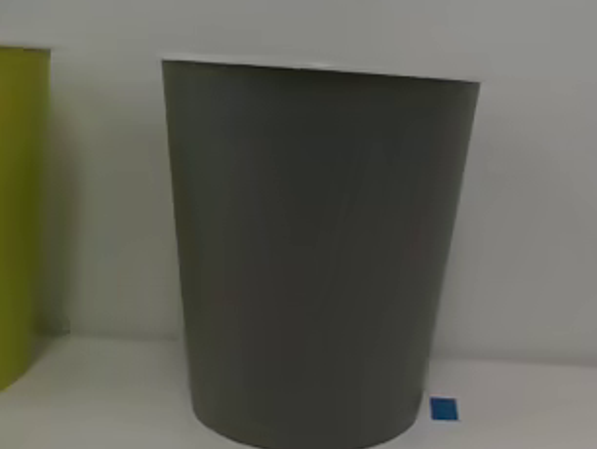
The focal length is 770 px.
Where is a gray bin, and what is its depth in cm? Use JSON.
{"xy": [317, 248], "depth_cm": 42.3}
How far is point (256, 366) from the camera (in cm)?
45.0
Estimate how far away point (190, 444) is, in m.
0.466
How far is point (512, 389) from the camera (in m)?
0.593
